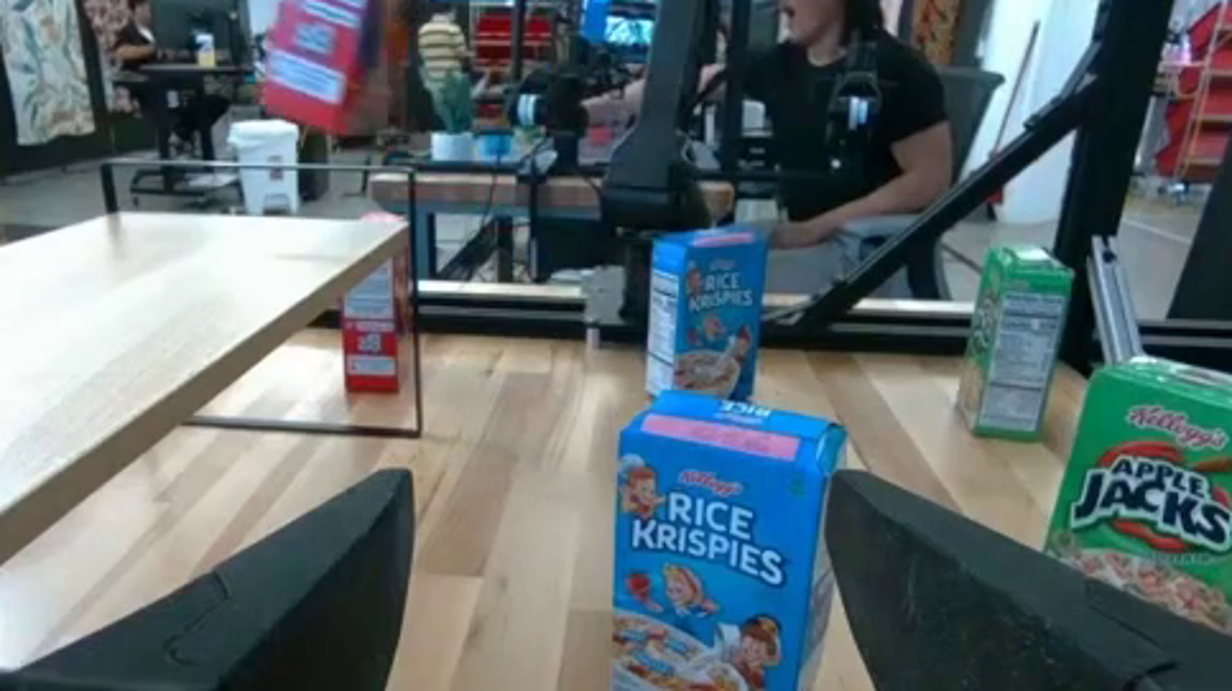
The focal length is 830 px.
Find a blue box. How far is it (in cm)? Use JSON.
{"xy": [723, 574], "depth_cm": 29.4}
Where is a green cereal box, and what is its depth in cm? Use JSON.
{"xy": [1200, 439], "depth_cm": 33.0}
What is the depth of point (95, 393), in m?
0.256
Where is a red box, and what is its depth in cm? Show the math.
Location: (337, 36)
Edges: (282, 2), (410, 23)
Span in pixels = √((410 − 282)² + (23 − 2)²) = 130 px
Physical span ≈ 6.4 cm
Distance = focal length × physical span / span in pixels = 830 × 6.4 / 130 = 40.9 cm
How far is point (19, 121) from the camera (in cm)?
452.9
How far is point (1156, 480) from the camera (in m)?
0.347
